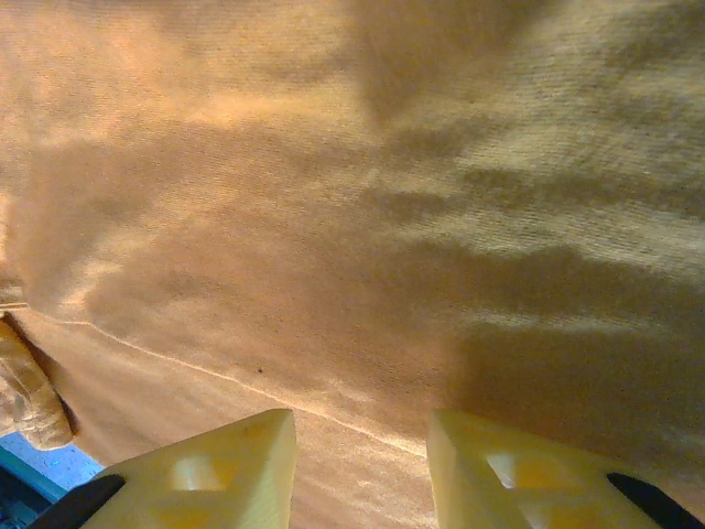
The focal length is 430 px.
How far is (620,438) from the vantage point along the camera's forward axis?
0.085 metres

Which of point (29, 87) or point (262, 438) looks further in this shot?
point (29, 87)

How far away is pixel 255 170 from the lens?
0.098 meters

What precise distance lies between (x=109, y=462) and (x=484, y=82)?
0.234 meters

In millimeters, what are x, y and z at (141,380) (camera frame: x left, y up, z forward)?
(84, -44, 169)

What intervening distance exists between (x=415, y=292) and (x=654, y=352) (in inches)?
1.76

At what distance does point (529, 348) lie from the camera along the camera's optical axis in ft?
0.282

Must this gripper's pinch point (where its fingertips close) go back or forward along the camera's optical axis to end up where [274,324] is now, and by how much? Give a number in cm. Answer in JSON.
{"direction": "forward", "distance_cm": 2.2}

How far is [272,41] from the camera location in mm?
84

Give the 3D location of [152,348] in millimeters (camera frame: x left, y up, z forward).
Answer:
(67, -27, 143)

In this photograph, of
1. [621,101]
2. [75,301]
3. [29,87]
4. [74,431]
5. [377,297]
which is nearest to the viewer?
[621,101]

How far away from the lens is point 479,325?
89 mm

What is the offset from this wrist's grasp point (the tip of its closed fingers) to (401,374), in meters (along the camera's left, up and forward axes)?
(-0.010, 0.009, 0.010)

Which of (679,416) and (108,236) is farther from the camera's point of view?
(108,236)

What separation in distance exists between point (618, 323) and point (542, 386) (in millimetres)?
20

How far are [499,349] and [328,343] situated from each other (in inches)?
1.64

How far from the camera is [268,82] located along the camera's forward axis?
3.50 inches

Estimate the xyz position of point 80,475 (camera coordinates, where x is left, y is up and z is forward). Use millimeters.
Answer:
(177, -134, 277)

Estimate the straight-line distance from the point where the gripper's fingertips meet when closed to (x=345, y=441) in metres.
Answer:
0.041

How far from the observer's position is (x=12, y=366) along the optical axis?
18.9 cm

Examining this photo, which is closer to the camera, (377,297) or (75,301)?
(377,297)

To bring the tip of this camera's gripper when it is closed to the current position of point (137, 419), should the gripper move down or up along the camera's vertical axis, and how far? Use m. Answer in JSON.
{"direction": "down", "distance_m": 0.030}

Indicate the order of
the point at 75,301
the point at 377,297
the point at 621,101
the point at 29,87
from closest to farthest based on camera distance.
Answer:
the point at 621,101, the point at 377,297, the point at 29,87, the point at 75,301

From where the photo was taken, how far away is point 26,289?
0.554 feet

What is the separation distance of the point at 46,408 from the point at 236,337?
0.140 m

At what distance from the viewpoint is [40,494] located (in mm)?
343
